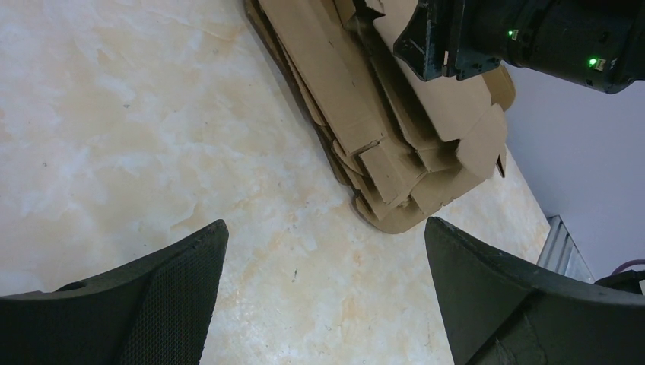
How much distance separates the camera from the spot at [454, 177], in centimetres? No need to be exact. ~41 cm
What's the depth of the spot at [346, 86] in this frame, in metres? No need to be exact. ~0.33 m
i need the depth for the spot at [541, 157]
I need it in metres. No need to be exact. ~0.70 m
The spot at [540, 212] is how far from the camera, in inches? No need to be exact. ~26 in
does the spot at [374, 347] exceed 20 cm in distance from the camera yes
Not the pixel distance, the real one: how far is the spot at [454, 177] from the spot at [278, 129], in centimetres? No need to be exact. ~23 cm
